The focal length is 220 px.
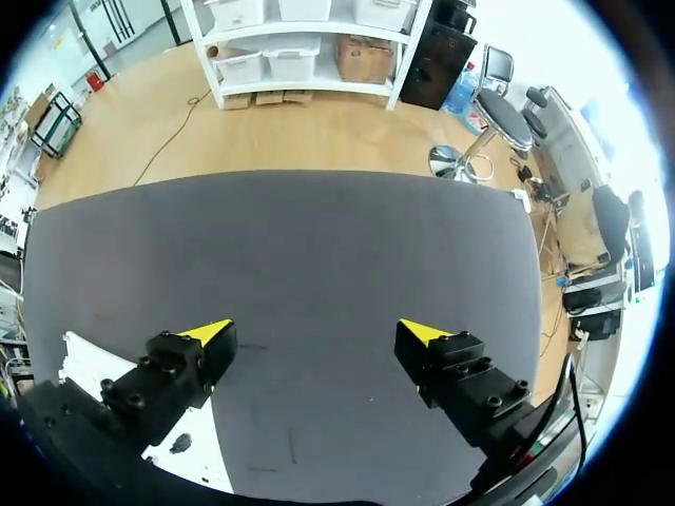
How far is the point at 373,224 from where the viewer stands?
224mm

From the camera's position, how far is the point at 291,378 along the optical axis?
0.181 m

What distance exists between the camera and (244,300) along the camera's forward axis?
0.197 meters

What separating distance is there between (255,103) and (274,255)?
1303 millimetres

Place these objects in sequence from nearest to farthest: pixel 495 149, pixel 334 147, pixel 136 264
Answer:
pixel 136 264
pixel 334 147
pixel 495 149

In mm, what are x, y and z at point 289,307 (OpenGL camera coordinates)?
(-33, -56, -199)

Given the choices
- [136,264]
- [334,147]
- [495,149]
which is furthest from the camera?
[495,149]

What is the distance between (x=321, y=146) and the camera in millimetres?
1033

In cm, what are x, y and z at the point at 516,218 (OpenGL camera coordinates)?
(28.7, 4.1, -24.2)

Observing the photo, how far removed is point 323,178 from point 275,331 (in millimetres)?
163

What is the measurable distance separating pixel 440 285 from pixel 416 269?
0.111 feet

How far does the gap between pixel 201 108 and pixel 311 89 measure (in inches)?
29.10

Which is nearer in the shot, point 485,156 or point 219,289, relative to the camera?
point 219,289

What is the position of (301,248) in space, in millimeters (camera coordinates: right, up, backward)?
(-23, -2, -213)

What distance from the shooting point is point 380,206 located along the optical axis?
229mm

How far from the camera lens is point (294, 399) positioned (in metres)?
0.176

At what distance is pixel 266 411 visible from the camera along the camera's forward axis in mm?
170

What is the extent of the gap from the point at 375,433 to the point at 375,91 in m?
1.377

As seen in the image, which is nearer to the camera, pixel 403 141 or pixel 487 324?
pixel 487 324

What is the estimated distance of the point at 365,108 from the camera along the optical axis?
1.122 m

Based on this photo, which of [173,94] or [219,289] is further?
[173,94]

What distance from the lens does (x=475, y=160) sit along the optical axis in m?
1.054

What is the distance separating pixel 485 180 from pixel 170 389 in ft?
4.786
